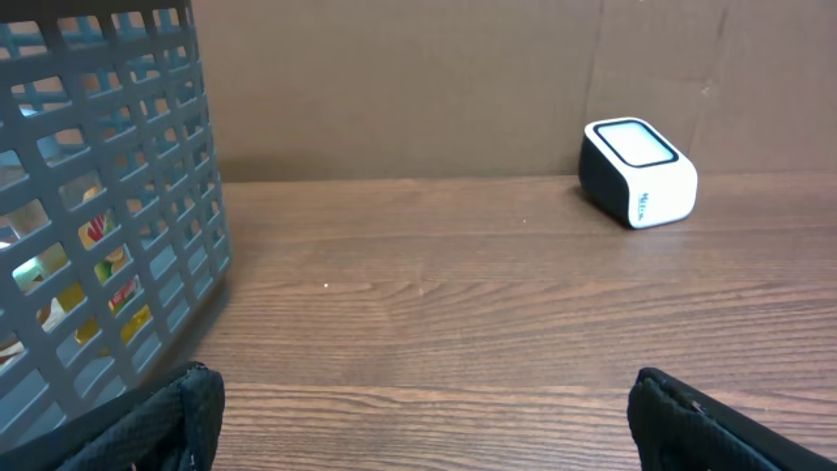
Question: Check whether the grey basket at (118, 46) sits less than 500 millimetres away from the jaw tips. Yes or no?
Answer: Yes.

